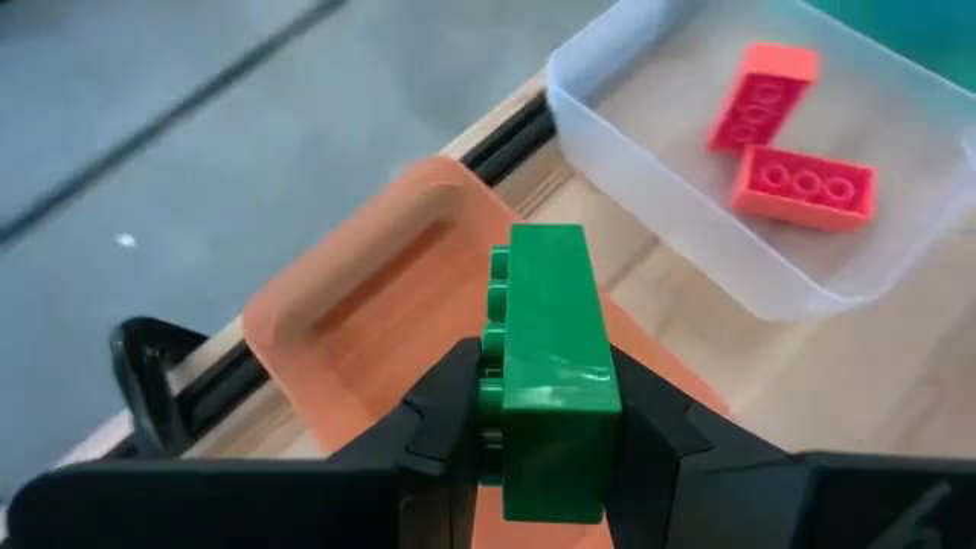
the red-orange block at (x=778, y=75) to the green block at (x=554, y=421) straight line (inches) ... 9.4
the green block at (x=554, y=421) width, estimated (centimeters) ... 2.4
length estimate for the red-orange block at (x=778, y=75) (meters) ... 0.059
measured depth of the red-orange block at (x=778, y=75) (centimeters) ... 23.6
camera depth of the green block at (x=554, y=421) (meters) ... 0.075
